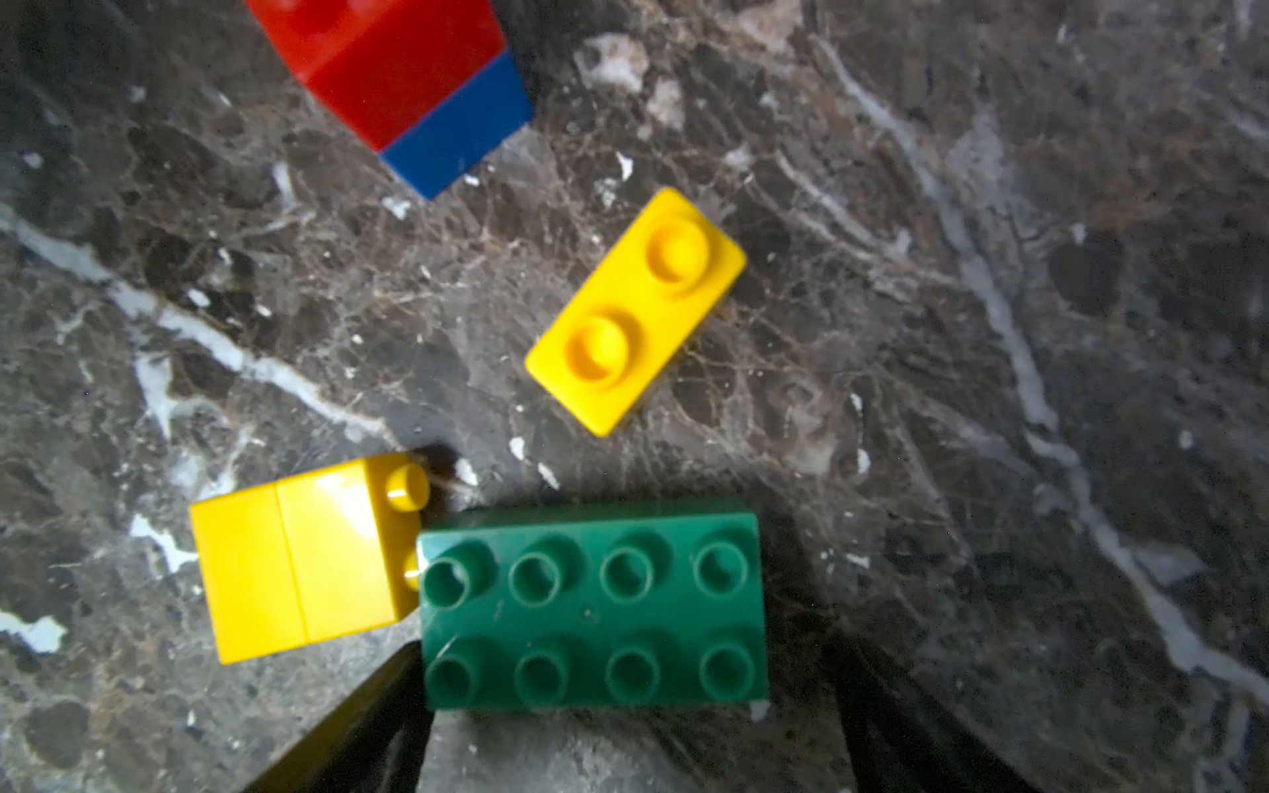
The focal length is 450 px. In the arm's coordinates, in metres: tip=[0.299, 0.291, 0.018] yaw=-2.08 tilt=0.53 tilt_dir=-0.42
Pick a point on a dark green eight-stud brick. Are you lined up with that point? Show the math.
Dark green eight-stud brick: pixel (595, 604)
Spot straight below the gripper: (630, 661)
Error right in the image: about -0.006 m
Error up in the image: about 0.016 m
Image right, in the arm's axes = (cos(yaw), sin(yaw)) = (cos(-2.08), sin(-2.08)) = (-0.487, -0.873)
Image up, in the arm's axes = (-sin(yaw), cos(yaw)) = (0.873, -0.487)
Move = error right * image right + error up * image up = -0.006 * (-0.487, -0.873) + 0.016 * (0.873, -0.487) = (0.017, -0.003) m
Target = tip + move = (0.299, 0.291) + (0.017, -0.003) = (0.316, 0.288) m
Distance to move = sqrt(0.017^2 + (-0.003)^2) = 0.017 m
Lined up (within 0.02 m)? 0.017 < 0.02, so yes
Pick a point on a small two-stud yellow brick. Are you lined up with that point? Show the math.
Small two-stud yellow brick: pixel (634, 313)
Spot straight below the gripper: (630, 661)
Error right in the image: about 0.003 m
Error up in the image: about 0.061 m
Image right, in the arm's axes = (cos(yaw), sin(yaw)) = (cos(-2.08), sin(-2.08)) = (-0.487, -0.873)
Image up, in the arm's axes = (-sin(yaw), cos(yaw)) = (0.873, -0.487)
Move = error right * image right + error up * image up = 0.003 * (-0.487, -0.873) + 0.061 * (0.873, -0.487) = (0.052, -0.032) m
Target = tip + move = (0.299, 0.291) + (0.052, -0.032) = (0.351, 0.259) m
Distance to move = sqrt(0.052^2 + (-0.032)^2) = 0.061 m
Lined up (within 0.02 m)? 0.061 >= 0.02, so no
